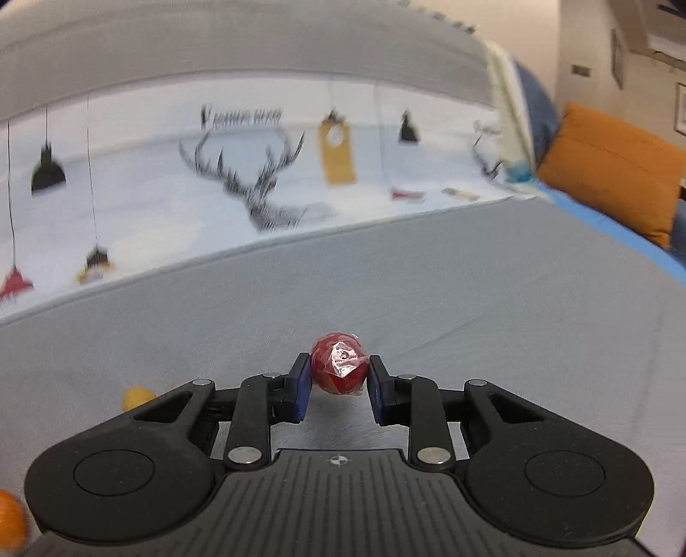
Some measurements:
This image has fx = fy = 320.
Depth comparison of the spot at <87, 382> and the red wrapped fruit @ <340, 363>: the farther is the spot at <87, 382>.
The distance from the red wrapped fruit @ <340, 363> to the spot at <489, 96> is 33.2 inches.
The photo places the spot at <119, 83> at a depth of 11.2 inches.
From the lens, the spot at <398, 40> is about 19.2 inches away.
